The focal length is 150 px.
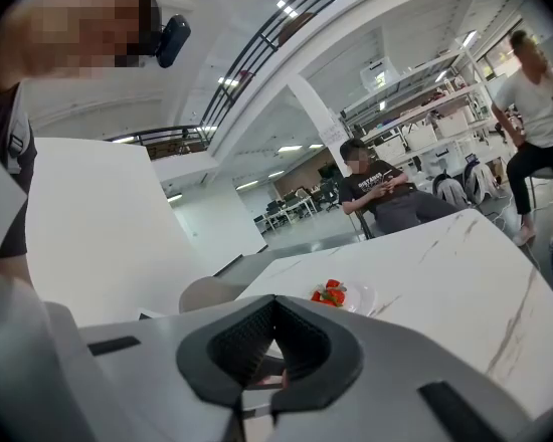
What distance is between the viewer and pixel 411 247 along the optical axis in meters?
0.260

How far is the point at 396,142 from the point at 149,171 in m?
2.553

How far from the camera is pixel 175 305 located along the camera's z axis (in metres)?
0.876

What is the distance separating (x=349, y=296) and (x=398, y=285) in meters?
0.091

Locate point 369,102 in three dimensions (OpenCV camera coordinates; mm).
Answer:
(1244, -1601, 1561)

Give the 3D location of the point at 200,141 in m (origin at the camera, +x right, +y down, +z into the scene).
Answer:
(-1.878, -1.984, 3.315)

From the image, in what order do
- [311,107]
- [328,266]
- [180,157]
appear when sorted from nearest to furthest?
[328,266] → [311,107] → [180,157]

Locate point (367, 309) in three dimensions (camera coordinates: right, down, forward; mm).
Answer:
(145, 142, 200)

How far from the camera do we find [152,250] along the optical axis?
905 mm

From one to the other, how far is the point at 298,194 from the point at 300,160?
1324mm

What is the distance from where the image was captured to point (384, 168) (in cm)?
99.3

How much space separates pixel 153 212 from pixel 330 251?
1.265 m

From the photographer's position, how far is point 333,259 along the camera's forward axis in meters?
0.411

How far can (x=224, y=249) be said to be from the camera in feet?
13.261

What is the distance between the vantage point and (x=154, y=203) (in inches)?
40.54

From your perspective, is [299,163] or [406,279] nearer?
[406,279]

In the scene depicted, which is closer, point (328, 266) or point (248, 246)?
point (328, 266)

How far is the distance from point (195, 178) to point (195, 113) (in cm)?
242.4

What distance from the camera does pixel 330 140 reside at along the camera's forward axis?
1.732 m

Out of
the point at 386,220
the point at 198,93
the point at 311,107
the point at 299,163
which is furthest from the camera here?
the point at 299,163

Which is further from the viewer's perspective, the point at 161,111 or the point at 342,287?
the point at 161,111

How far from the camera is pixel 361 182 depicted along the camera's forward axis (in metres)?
1.058

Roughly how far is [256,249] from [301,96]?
4.046 m
